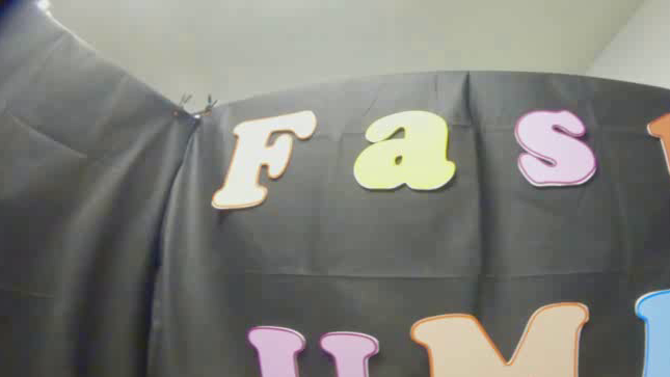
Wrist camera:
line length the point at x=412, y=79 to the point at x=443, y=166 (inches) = 14
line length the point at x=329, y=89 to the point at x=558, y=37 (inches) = 89
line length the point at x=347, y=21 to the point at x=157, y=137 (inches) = 69
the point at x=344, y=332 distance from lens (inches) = 24
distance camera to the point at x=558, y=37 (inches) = 81
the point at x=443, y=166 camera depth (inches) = 29
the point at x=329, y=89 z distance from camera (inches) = 40
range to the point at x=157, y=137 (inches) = 39
